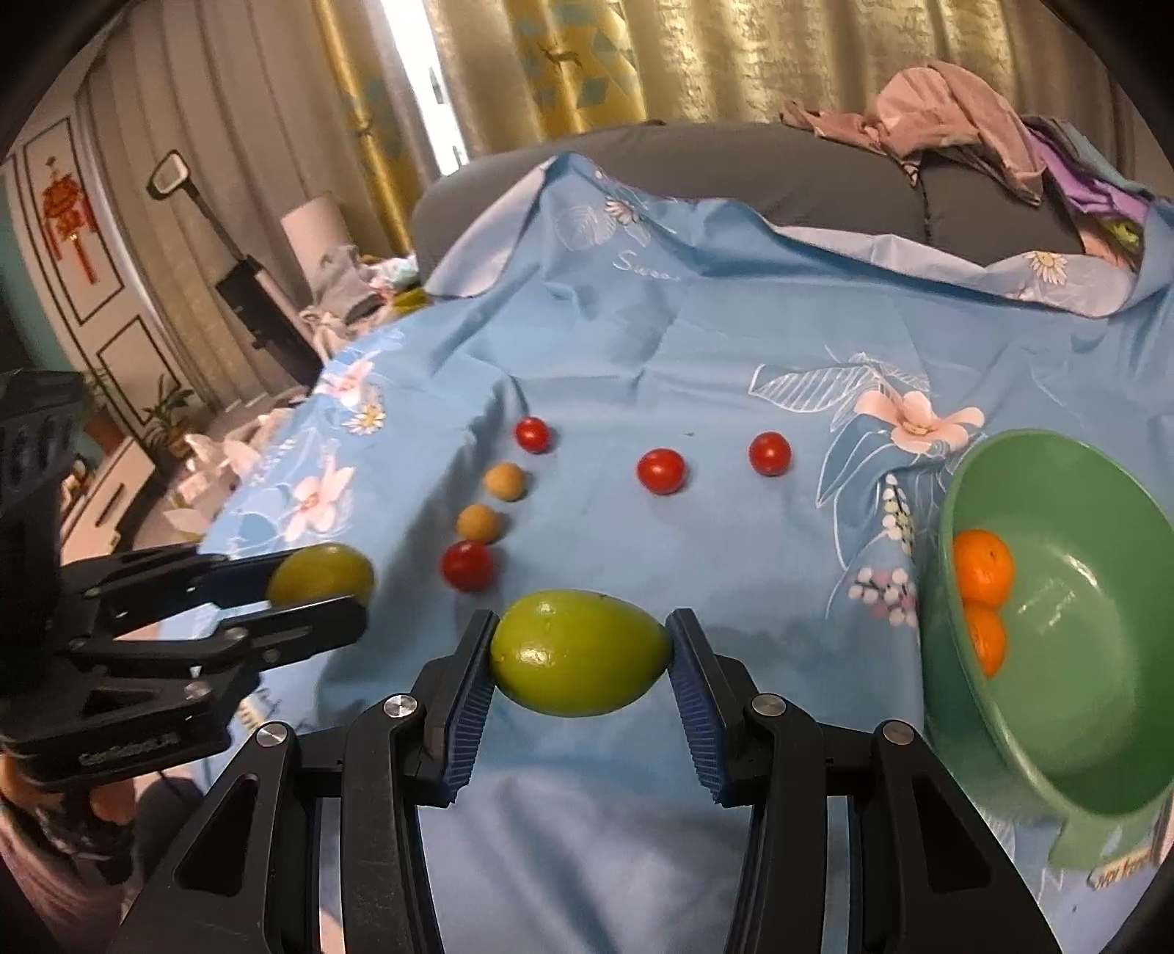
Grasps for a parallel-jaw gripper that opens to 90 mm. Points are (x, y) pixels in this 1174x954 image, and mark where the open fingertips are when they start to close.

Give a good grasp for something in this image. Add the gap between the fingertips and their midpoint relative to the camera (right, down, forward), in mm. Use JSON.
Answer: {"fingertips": [[519, 456], [547, 418]], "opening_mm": 41, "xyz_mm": [-37, -49, 331]}

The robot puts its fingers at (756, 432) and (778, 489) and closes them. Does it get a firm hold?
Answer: Yes

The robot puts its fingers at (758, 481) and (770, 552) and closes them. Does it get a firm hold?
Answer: No

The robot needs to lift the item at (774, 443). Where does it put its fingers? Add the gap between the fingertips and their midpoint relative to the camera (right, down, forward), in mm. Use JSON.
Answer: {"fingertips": [[732, 454], [806, 465]], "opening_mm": 49, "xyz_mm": [118, -28, 270]}

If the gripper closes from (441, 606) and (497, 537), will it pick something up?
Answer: Yes

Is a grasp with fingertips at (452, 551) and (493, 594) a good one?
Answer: Yes

